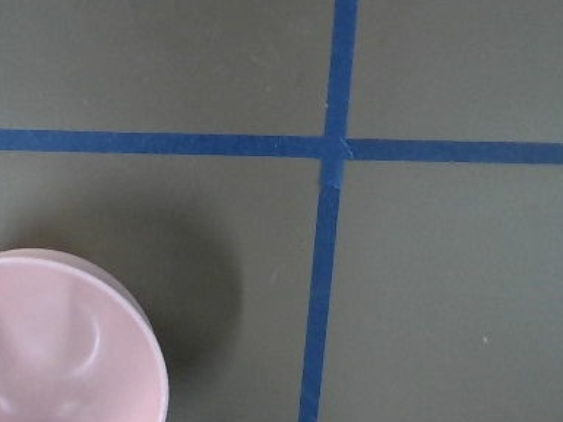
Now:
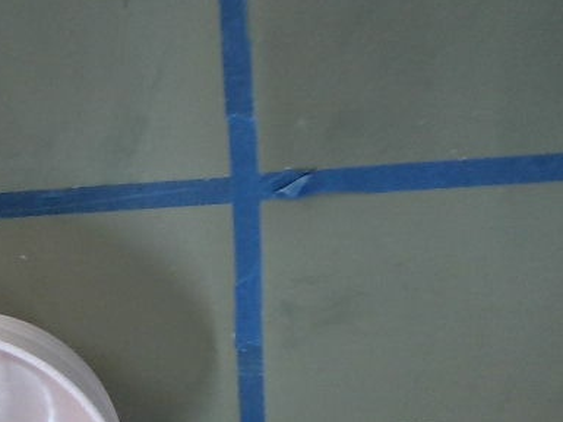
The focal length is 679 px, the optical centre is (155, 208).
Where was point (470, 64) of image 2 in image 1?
out of view
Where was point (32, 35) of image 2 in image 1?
out of view
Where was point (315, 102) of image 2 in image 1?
out of view
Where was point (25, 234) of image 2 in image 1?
out of view
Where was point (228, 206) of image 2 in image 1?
out of view
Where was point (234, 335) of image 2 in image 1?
out of view
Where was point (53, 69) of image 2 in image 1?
out of view
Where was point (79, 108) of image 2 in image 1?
out of view
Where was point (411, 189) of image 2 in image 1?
out of view
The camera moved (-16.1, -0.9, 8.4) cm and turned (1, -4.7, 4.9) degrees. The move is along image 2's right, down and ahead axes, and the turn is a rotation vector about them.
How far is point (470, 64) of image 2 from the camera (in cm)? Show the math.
In image 1: out of view, so can't triangulate
Estimated depth ≈ 22.3 cm
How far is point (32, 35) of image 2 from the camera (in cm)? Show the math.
In image 1: out of view, so can't triangulate
Estimated depth ≈ 23.2 cm
